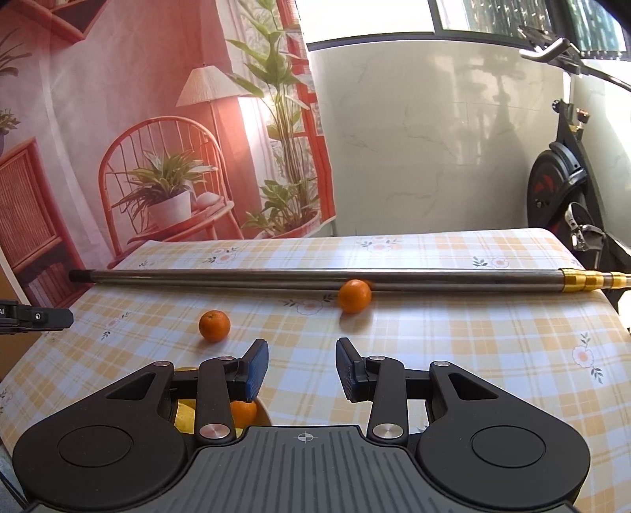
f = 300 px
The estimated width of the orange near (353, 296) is 3.7 centimeters.
